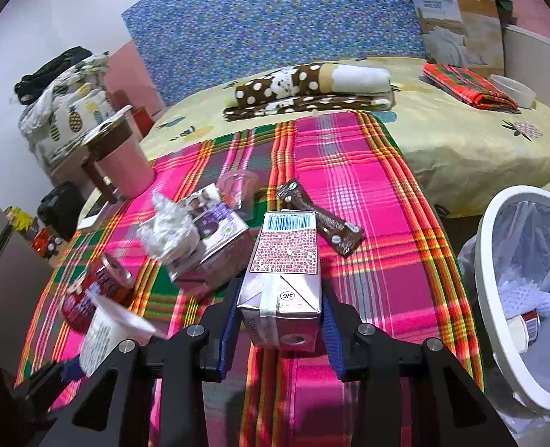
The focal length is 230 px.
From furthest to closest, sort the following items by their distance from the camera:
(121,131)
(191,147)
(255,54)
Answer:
(255,54), (191,147), (121,131)

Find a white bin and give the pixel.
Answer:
(488,280)

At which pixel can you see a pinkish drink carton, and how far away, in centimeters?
[283, 272], 10.9 centimeters

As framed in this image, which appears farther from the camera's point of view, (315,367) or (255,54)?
(255,54)

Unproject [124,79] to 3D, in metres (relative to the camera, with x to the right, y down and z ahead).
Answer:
(-0.994, -0.953, 1.085)

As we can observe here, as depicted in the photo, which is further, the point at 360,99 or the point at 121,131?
the point at 360,99

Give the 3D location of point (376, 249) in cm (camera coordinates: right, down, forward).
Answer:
(7.8, 2.0, 16.7)

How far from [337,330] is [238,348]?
0.306ft

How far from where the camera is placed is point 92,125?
0.754 meters

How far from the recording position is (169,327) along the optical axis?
167mm

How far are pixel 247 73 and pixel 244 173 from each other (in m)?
1.208

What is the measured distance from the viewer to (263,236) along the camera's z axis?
0.418ft

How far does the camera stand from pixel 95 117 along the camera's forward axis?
2.490ft

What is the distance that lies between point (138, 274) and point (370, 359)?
24.1 centimetres

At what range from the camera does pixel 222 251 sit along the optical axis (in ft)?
0.548

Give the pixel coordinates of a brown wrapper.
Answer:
(319, 217)

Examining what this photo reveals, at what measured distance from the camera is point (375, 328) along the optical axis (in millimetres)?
74

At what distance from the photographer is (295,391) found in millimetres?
114

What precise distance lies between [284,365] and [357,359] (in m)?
0.081

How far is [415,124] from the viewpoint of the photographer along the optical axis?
0.419m
